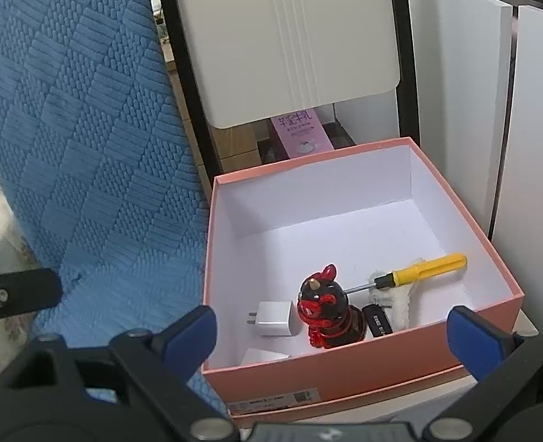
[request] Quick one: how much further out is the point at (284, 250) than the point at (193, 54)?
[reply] Approximately 0.126 m.
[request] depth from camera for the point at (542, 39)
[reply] Approximately 0.339 m.
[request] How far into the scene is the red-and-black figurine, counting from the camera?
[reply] Approximately 0.421 m.
